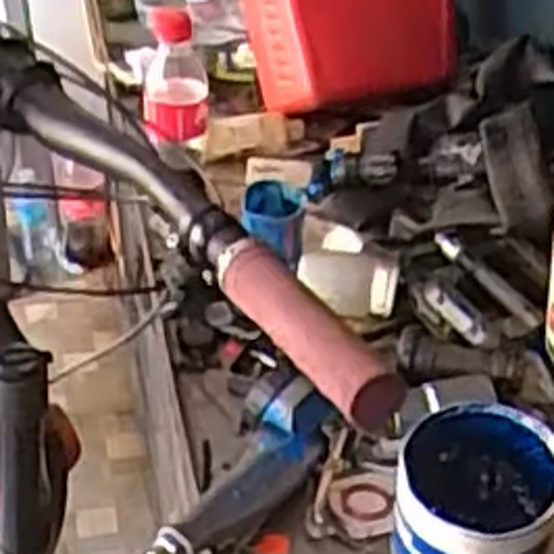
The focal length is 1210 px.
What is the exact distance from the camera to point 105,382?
2305mm

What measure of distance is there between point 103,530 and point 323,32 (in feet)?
3.457

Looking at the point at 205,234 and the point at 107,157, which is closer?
the point at 205,234

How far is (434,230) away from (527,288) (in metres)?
0.096

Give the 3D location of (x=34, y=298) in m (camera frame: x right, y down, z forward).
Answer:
(-0.474, 0.046, 2.435)

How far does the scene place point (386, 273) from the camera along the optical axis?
3.156 feet

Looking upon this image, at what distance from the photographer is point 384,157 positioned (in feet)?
3.448

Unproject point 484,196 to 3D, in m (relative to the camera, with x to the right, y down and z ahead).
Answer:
(0.176, -0.068, 1.025)

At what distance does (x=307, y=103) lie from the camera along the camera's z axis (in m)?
1.232

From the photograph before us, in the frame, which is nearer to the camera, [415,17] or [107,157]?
[107,157]

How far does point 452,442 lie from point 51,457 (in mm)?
354

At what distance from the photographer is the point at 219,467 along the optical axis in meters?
0.825

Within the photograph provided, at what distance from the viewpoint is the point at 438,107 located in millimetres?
1078

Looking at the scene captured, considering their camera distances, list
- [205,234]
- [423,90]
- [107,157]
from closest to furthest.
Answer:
[205,234], [107,157], [423,90]

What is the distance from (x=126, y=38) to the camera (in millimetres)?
1446

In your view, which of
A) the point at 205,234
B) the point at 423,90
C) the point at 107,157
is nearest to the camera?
the point at 205,234

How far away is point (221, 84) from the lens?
135.3cm

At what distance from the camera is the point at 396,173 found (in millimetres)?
1051

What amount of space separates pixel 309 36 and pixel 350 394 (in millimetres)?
707

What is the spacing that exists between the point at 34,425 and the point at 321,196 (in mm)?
327

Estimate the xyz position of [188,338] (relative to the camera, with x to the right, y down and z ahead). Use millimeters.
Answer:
(-68, 48, 949)

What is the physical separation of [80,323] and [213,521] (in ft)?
5.810
